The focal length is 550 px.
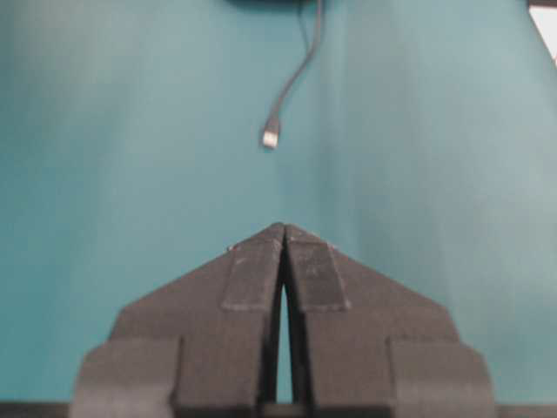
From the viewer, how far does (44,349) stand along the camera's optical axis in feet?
0.994

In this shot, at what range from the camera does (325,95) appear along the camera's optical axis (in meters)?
0.429

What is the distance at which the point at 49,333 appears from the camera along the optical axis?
0.308 meters

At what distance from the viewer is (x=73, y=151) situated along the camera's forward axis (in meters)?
0.383

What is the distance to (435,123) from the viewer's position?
418 millimetres

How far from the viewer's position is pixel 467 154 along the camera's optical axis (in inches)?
15.76

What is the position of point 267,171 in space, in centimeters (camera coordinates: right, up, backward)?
(-0.1, 2.4, -38.2)

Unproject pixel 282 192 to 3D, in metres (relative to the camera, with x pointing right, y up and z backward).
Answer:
(0.009, 0.009, -0.372)

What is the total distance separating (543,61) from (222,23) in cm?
27.6

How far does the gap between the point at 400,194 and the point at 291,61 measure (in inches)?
5.94

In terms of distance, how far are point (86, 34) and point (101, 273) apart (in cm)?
22.9

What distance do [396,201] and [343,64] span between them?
14.0 centimetres

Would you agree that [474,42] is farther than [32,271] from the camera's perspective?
Yes

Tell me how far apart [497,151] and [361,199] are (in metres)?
0.115

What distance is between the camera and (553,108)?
1.425 feet

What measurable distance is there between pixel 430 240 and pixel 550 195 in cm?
10.0

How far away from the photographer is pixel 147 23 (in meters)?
0.472

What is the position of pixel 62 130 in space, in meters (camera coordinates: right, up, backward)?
(-0.147, 0.054, -0.394)

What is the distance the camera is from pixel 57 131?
1.290 ft

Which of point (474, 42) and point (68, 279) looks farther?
point (474, 42)

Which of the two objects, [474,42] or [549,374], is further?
[474,42]
